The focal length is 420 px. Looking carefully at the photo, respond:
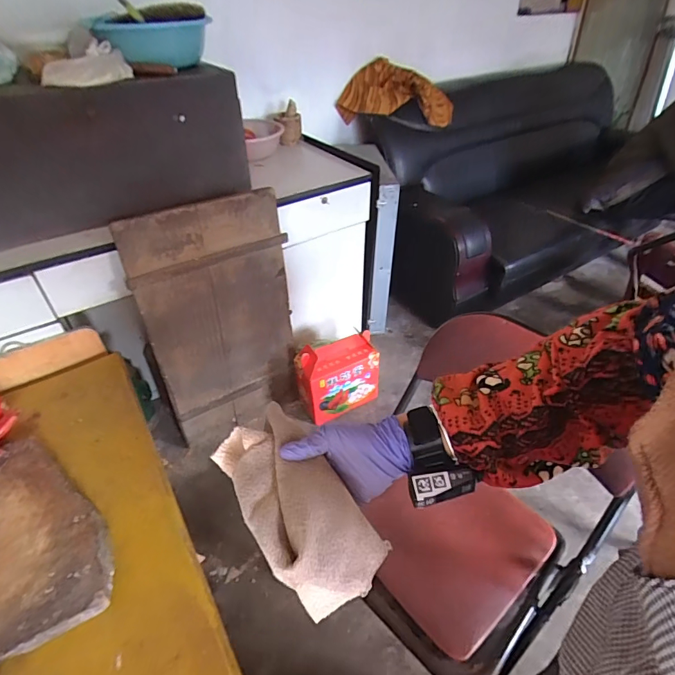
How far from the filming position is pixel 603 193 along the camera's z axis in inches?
77.82

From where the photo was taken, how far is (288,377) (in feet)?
5.094

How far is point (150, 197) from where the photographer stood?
3.947 ft

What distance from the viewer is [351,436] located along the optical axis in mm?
450

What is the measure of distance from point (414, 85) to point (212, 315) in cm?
154.9

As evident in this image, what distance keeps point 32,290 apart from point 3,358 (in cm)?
19.0

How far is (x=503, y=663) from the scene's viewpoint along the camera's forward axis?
71.8 centimetres

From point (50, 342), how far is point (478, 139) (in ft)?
6.922

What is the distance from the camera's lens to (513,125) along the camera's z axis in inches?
94.85

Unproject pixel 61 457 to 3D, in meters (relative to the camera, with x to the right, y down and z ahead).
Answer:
(-0.612, 0.266, 0.932)

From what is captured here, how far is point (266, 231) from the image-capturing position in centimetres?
127.9

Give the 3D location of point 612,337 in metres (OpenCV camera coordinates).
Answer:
(0.219, 0.000, 0.335)

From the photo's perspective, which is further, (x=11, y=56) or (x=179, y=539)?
(x=11, y=56)

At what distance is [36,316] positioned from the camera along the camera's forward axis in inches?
42.00

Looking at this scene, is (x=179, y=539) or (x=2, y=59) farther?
(x=2, y=59)

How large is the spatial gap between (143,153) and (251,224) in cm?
32.9

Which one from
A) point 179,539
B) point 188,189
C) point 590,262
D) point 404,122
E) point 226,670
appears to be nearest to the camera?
point 226,670

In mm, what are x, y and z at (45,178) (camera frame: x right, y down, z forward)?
(-728, -397, 1049)

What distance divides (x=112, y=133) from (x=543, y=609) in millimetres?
1420

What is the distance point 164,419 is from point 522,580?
4.092 feet

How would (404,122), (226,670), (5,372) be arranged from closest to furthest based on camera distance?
(226,670) < (5,372) < (404,122)

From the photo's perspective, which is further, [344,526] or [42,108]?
[42,108]

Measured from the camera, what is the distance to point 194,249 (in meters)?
1.179
